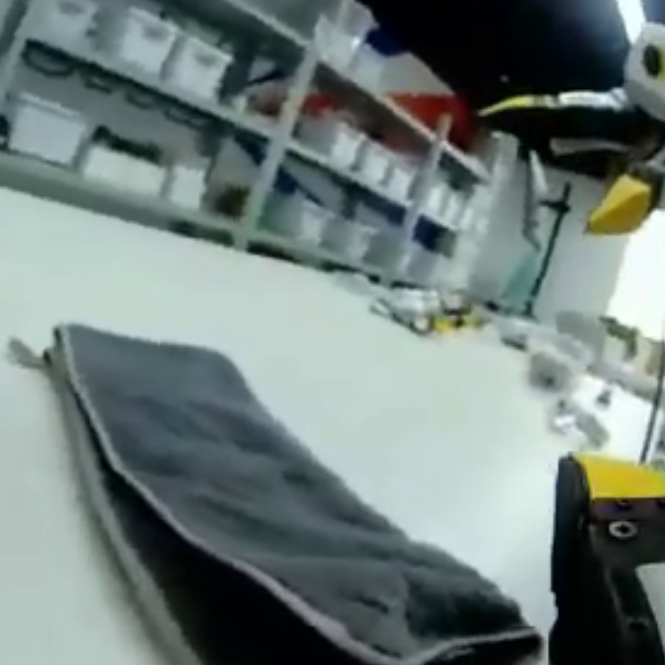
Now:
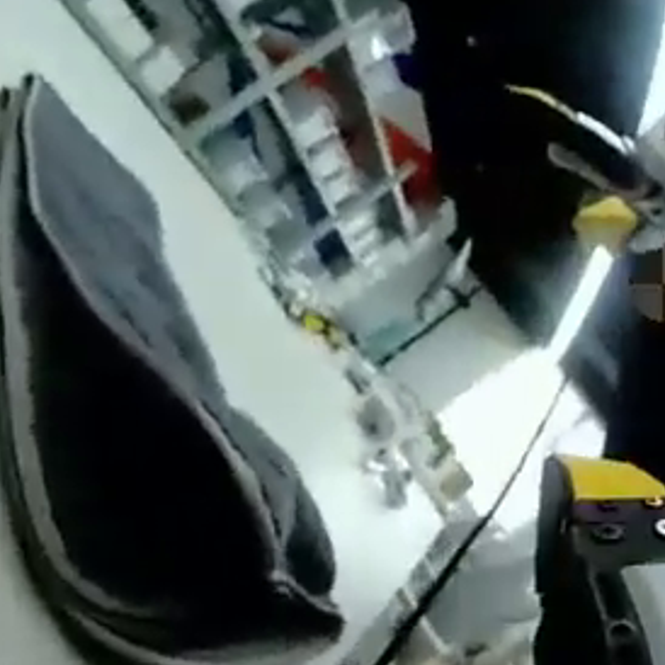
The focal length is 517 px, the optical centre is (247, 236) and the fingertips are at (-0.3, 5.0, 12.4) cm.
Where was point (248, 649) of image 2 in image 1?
out of view
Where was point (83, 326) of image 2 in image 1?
[186, 553]
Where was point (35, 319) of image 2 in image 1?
[151, 560]
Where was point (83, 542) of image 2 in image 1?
out of view
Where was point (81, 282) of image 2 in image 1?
[174, 518]
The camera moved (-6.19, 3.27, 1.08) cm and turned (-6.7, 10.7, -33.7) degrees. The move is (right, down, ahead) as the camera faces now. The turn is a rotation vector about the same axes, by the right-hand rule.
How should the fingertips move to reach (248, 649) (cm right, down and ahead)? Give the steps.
Match in image 1: out of view, so can't triangulate
Depth ≈ 15.3 cm
Right of the camera ≈ 0.1 cm
Down from the camera ≈ 16.1 cm
From the fingertips = (right, down, depth) − fingertips = (0.1, 16.1, 15.3) − (-0.3, 5.0, 12.4) = (0.4, 11.1, 2.9) cm
Between the fingers? no
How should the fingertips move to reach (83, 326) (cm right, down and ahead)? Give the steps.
Match in image 1: (186, 553)
Lens distortion: too large to triangulate
Depth ≈ 17.8 cm
Right of the camera ≈ -5.9 cm
Down from the camera ≈ 3.3 cm
From the fingertips = (right, down, depth) − fingertips = (-5.9, 3.3, 17.8) − (-0.3, 5.0, 12.4) = (-5.6, -1.7, 5.4) cm
Between the fingers? no
